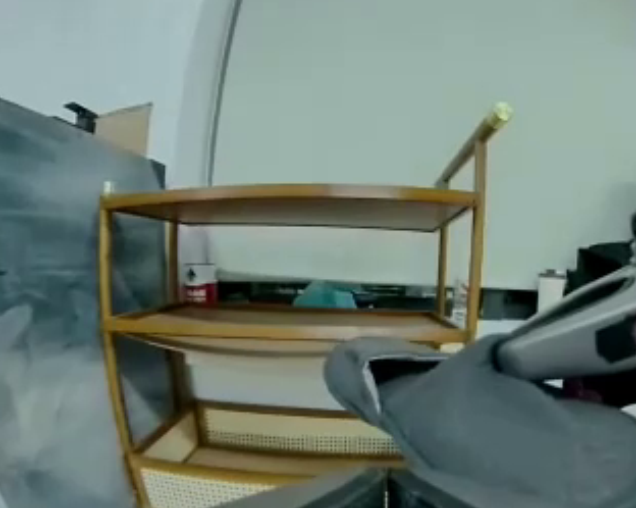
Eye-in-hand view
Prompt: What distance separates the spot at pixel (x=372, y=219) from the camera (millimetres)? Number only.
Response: 633

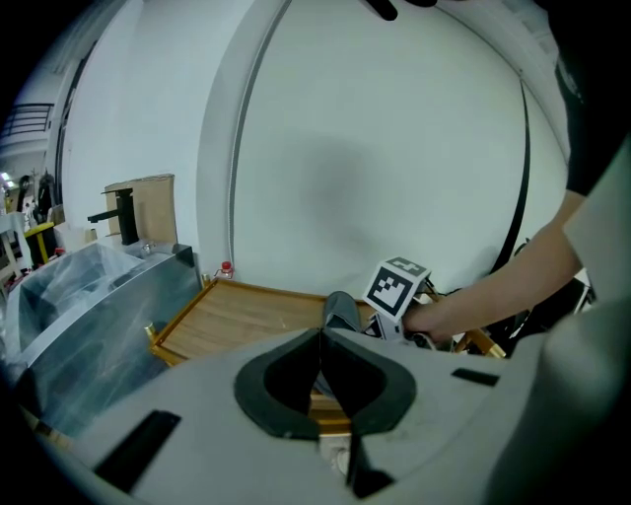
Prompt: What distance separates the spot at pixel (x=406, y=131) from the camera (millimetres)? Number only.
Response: 420

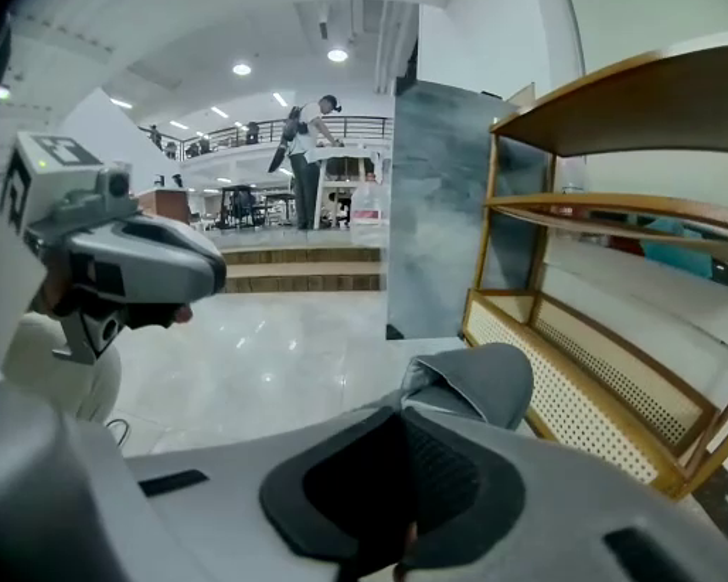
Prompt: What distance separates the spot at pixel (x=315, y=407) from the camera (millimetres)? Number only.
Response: 445

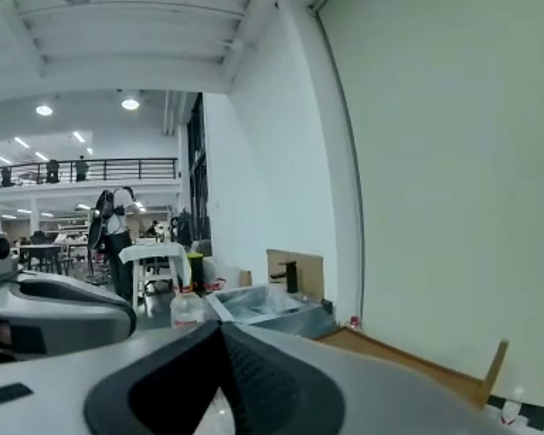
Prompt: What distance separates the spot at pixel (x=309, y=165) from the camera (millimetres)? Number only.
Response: 1161

